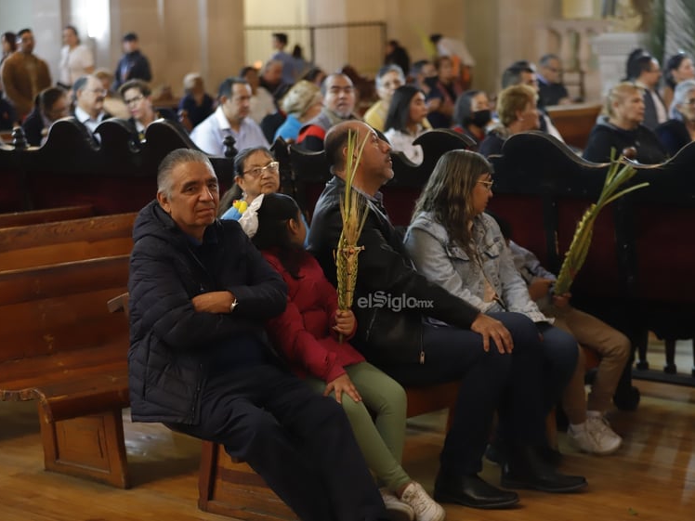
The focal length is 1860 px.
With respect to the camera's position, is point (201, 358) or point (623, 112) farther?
point (623, 112)

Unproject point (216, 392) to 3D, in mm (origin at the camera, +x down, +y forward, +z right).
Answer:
(397, 5601, -393)

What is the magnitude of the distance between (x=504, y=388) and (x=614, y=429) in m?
1.24

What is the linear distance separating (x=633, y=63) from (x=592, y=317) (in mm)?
7227

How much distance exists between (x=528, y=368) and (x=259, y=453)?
4.13 ft

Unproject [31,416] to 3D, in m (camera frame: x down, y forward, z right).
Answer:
(0.68, 8.06, -1.37)

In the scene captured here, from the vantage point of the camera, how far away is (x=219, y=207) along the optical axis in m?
6.95

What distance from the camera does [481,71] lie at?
27888mm

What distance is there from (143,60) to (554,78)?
5.65m

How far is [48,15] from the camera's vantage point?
74.2ft

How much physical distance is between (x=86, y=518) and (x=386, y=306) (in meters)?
1.23

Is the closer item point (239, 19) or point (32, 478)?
point (32, 478)

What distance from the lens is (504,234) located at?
22.9 feet

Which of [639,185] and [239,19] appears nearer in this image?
[639,185]

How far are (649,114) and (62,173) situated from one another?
465 centimetres

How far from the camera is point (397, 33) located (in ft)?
94.0

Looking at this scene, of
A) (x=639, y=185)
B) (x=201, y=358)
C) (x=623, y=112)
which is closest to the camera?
(x=201, y=358)

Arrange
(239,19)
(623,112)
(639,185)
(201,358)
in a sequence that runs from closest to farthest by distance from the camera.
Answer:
(201,358) → (639,185) → (623,112) → (239,19)

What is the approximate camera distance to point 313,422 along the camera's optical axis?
5.56 meters

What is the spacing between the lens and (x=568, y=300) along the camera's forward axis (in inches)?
275

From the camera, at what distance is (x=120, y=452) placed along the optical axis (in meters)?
6.67

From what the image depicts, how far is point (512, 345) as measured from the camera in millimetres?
6232

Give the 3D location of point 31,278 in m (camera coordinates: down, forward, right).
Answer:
(0.06, 6.80, -1.16)
